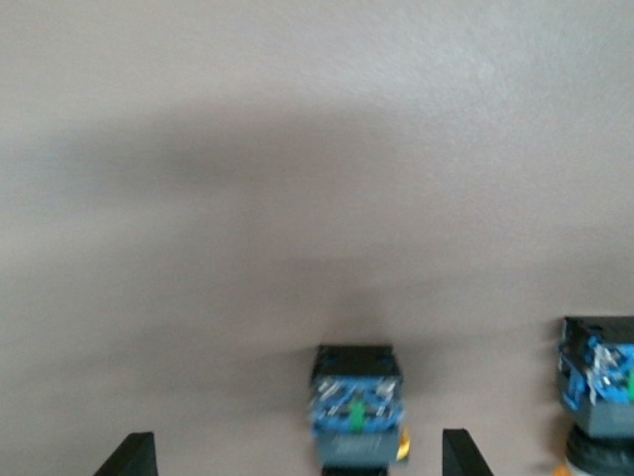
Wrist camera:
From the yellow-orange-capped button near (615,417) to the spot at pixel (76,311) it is 9 inches.
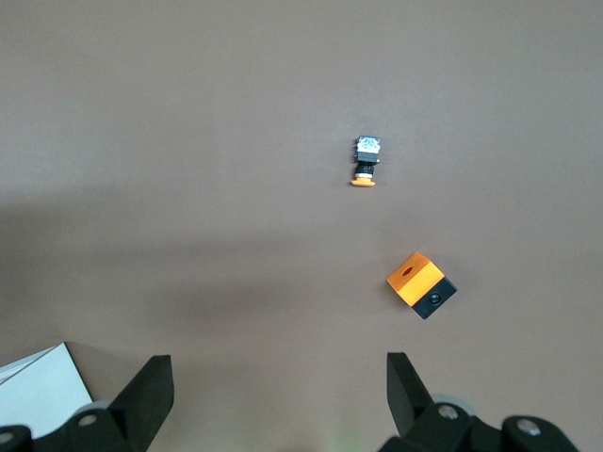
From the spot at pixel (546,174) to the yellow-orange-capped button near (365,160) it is 12 inches.
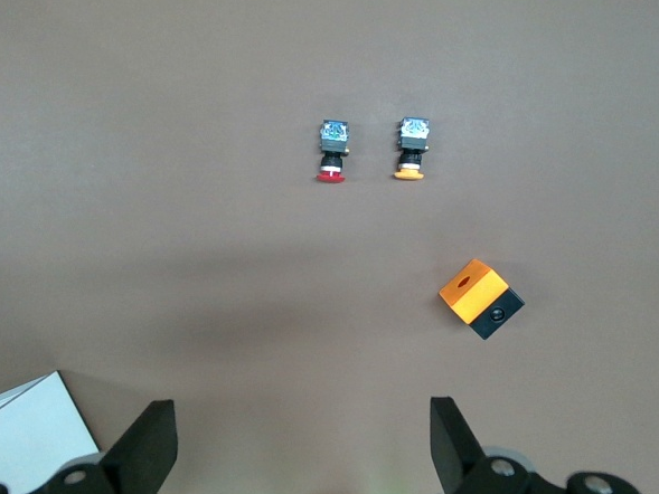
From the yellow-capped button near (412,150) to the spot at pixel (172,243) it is 14 inches.
